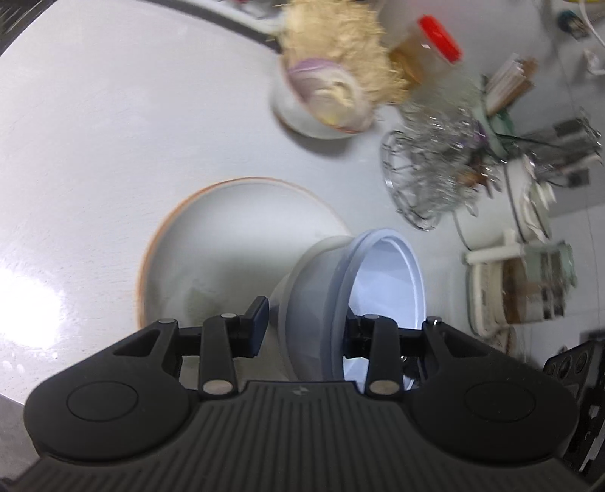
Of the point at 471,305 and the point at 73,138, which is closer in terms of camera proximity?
the point at 73,138

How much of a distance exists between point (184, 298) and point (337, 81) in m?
0.209

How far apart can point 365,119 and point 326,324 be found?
0.645ft

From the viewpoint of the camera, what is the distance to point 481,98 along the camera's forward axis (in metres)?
0.384

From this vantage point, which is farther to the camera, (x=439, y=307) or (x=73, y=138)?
(x=439, y=307)

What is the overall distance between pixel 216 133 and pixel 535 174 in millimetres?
680

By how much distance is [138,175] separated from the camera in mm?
197

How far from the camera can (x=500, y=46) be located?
32.9 cm

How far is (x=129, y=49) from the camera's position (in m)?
0.197

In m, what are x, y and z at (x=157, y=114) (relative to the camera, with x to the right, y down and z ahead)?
(-0.128, -0.110, 0.212)

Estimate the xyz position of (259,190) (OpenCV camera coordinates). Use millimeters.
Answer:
(-33, -37, 216)

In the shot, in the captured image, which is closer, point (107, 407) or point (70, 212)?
point (107, 407)

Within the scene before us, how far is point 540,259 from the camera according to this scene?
1.414 ft

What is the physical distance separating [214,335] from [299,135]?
0.265 meters

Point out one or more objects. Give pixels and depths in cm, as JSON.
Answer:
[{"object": "orange-rimmed plate", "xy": [212, 242], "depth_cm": 20.7}, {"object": "white table", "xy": [95, 133], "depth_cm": 17.6}]

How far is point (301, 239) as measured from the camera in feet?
0.810

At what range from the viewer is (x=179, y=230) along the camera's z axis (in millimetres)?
177

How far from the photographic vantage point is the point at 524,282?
0.444 metres
